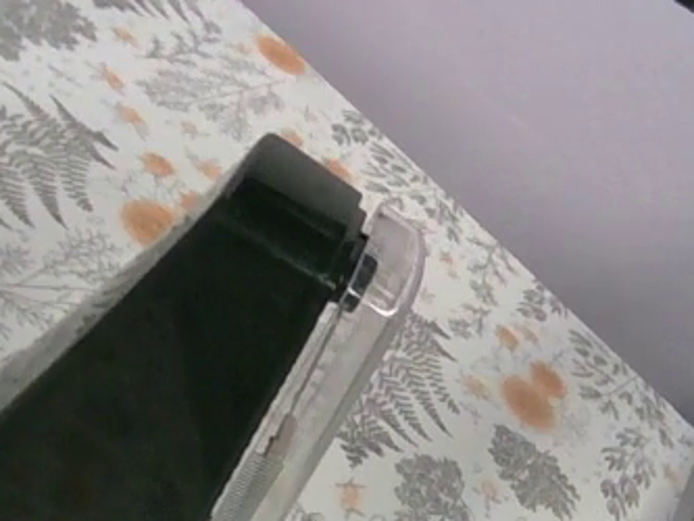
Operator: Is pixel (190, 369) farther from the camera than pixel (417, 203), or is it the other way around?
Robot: Pixel (417, 203)
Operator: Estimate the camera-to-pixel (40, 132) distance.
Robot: 48.1 centimeters
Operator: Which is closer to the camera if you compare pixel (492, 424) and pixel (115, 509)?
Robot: Pixel (115, 509)
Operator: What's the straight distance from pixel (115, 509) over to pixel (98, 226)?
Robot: 28.6 centimeters
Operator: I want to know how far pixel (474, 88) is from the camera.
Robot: 74.4 centimeters
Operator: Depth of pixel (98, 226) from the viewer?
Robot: 45.1 centimeters
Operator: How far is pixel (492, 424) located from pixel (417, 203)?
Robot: 20.7 centimeters
